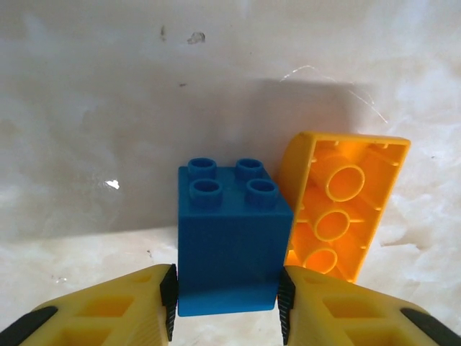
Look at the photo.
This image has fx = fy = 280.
Operator: Suppose the blue lego seen at (235,218) leans over sideways onto the orange lego seen at (336,178). Which side of the blue lego seen at (235,218) should be propped, left or right, camera's view?
1) right 2) left
Robot: 1) right
Operator: Which of the blue lego seen at (235,218) or the orange lego seen at (336,178) could be slid right, as the camera sees it, without getting any closer to the other?
1) the orange lego 2) the blue lego
Robot: 1) the orange lego
